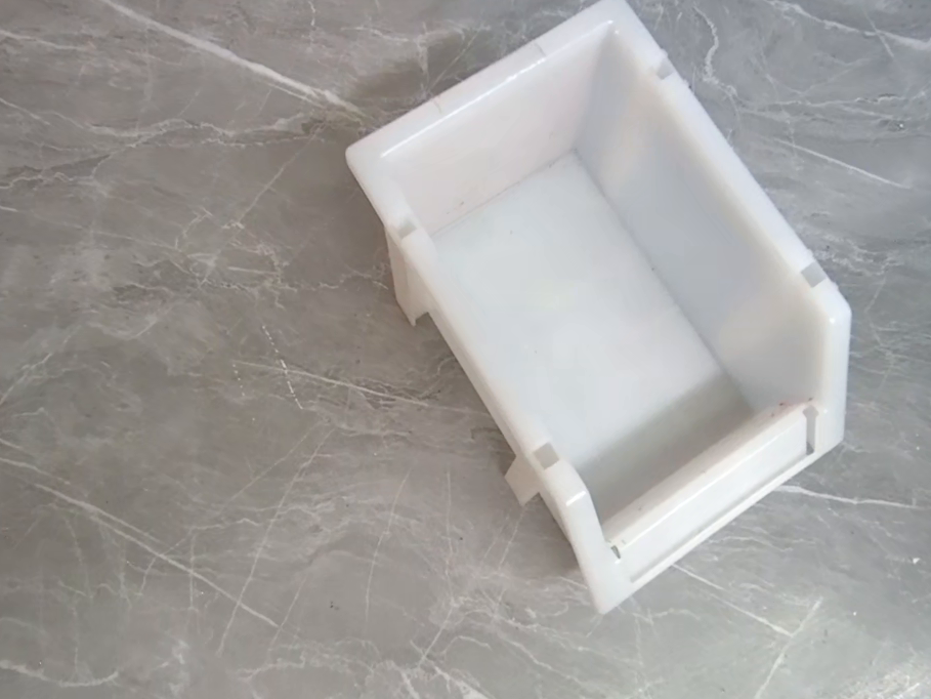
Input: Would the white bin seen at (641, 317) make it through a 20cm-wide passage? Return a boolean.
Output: True
